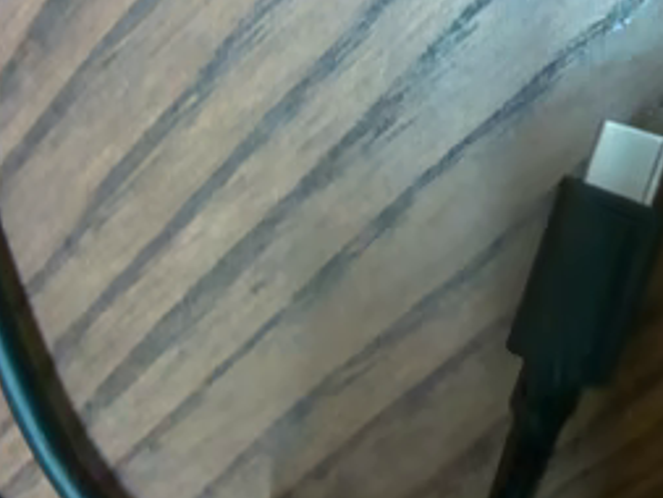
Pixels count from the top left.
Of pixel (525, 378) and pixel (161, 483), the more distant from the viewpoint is pixel (161, 483).
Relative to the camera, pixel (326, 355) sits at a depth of 110 mm.
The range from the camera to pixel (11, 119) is 124 mm.
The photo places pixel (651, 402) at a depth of 94 mm.
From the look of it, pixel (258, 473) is 116 mm from the camera.
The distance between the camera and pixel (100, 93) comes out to 118 mm.
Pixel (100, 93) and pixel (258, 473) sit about 54 mm from each other.
